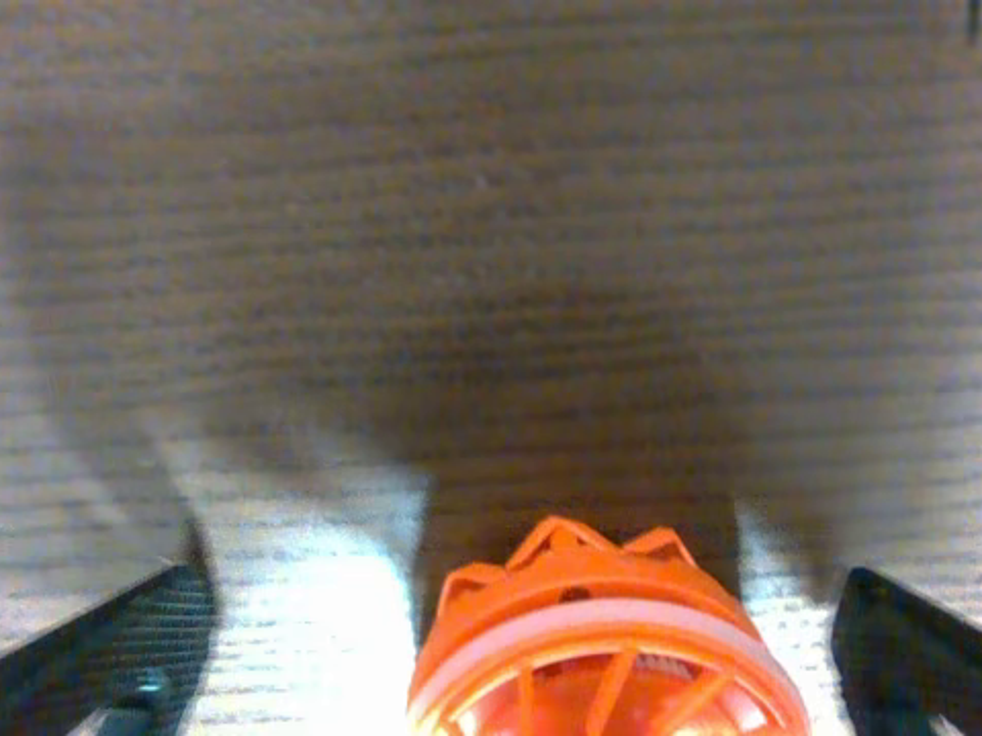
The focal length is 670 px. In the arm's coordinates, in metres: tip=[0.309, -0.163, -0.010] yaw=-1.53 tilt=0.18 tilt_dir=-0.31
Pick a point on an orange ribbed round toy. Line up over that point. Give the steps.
Orange ribbed round toy: pixel (594, 640)
Where the gripper would land: (503, 604)
Offset right in the picture ≈ 0.009 m
Offset up in the picture ≈ 0.009 m (measured in the arm's xy plane; from this camera angle, the point appears below the landing spot)
Picture right, in the arm's axes = (cos(yaw), sin(yaw)) = (cos(-1.53), sin(-1.53)) = (0.041, -0.999)
Picture up, in the arm's axes = (-sin(yaw), cos(yaw)) = (0.999, 0.041)
Move = offset right × picture right + offset up × picture up = 0.009 × (0.041, -0.999) + 0.009 × (0.999, 0.041) = (0.009, -0.009) m
New position = tip + move = (0.309, -0.163) + (0.009, -0.009) = (0.318, -0.172) m
Length of the move = √(0.009² + (-0.009)²) = 0.013 m
Lined up before the move (within 0.02 m)? 0.013 < 0.02, so yes
